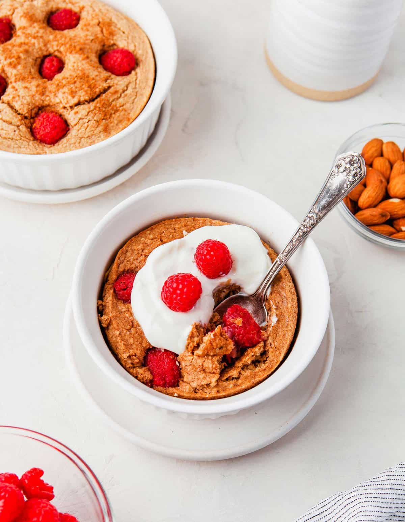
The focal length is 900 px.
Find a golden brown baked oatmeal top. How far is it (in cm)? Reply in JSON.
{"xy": [200, 338], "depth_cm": 43.9}
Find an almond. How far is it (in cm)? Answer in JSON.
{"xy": [372, 216], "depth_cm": 51.5}
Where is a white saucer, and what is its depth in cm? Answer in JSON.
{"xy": [196, 431], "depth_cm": 45.6}
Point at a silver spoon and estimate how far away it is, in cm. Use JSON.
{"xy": [317, 212], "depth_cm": 44.7}
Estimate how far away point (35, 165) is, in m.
0.48
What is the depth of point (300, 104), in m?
0.57
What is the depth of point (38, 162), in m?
0.48
